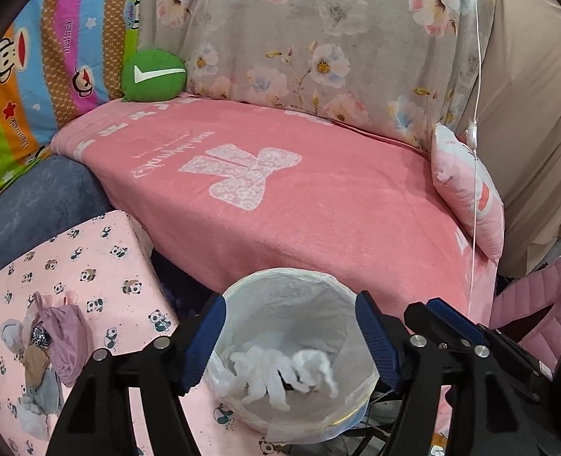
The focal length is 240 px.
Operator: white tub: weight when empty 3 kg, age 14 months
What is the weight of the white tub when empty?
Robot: 3 kg
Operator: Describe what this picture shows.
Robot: A black gripper reaches over a white tub holding some pale items, with a patterned tabletop holding crumpled cloths on the left and a bed behind.
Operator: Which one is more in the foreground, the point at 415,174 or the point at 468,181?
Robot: The closer one is the point at 468,181.
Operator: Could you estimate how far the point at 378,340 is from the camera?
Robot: Close to 86 mm.
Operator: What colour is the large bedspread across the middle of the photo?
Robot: The bedspread is pink.
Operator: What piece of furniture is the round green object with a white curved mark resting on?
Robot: Bed
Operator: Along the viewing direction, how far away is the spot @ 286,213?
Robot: About 427 mm from the camera.
